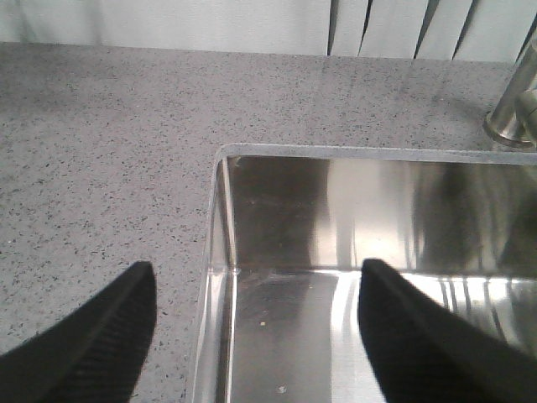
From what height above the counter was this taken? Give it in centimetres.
approx. 26.4 centimetres
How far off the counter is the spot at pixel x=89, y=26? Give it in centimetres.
approx. 2.6 centimetres
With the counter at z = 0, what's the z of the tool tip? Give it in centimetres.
approx. 15.6 centimetres
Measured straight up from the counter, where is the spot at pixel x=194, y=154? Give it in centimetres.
approx. 0.0 centimetres
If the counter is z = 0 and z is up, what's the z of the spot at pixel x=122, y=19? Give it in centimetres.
approx. 3.5 centimetres
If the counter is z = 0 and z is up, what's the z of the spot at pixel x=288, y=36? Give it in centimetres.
approx. 2.2 centimetres
